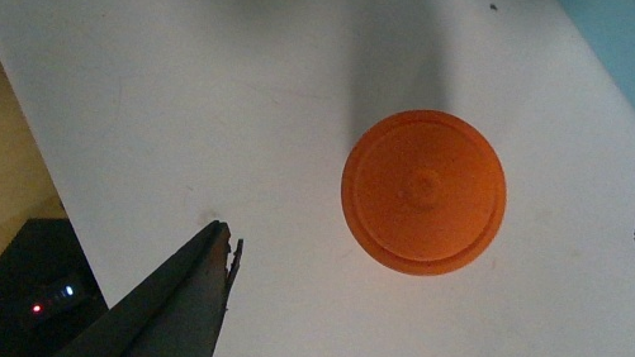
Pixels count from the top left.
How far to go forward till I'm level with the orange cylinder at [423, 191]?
Around 2.9 cm.
